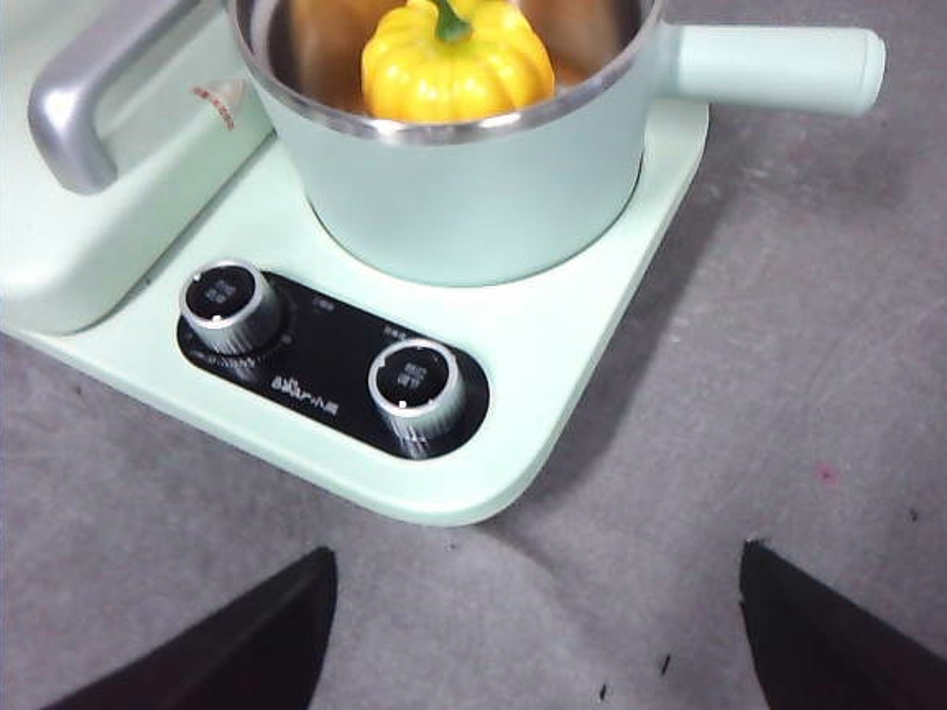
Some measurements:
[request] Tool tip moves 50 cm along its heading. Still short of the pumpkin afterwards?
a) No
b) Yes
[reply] a)
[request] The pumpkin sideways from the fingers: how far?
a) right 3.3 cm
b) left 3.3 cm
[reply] b)
